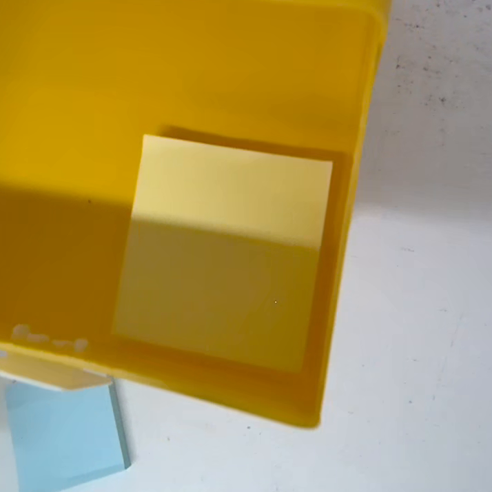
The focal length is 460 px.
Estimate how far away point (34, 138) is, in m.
0.20
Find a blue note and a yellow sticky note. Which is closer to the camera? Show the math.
Blue note: at (67, 433), depth ~ 32.9 cm
Yellow sticky note: at (228, 218), depth ~ 18.1 cm
Comparison: 18.1 < 32.9
Answer: yellow sticky note
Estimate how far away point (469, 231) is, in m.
0.33
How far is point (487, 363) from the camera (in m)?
0.31
